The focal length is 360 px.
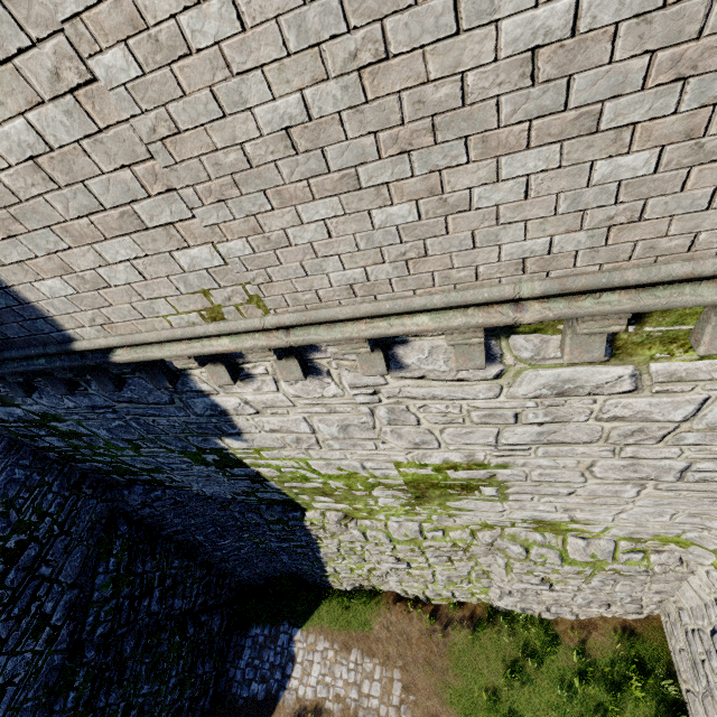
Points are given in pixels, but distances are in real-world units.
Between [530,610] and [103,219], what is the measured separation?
1417cm

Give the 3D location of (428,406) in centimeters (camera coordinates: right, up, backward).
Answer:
(91, -62, -466)

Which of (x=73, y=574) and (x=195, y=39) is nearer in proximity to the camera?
(x=195, y=39)

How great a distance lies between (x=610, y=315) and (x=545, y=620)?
41.3ft

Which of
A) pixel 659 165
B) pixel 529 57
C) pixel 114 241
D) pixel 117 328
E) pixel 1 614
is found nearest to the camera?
pixel 529 57

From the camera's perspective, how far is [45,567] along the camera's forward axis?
911 centimetres

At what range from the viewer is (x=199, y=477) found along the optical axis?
29.1 ft

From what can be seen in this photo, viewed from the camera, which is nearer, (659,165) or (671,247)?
(659,165)

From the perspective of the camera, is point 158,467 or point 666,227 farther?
point 158,467

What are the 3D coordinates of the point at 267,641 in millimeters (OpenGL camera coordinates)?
(-3307, -10245, -12984)

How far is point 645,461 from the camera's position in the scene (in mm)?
4984

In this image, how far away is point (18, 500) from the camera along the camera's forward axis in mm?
8695

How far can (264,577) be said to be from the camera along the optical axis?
13.9m

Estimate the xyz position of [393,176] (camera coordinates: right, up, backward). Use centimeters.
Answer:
(19, 97, -191)

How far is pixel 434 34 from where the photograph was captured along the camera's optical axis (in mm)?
1443

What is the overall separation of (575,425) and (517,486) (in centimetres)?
238

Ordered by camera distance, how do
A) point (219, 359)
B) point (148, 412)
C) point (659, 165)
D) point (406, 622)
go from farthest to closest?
point (406, 622)
point (148, 412)
point (219, 359)
point (659, 165)

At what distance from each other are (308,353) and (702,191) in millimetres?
3362

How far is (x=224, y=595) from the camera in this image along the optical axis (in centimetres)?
1323

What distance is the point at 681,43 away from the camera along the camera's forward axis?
1.36 meters

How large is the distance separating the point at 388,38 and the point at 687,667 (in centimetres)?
1459

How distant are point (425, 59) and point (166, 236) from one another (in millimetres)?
1900

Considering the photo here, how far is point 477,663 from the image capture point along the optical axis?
1093 cm
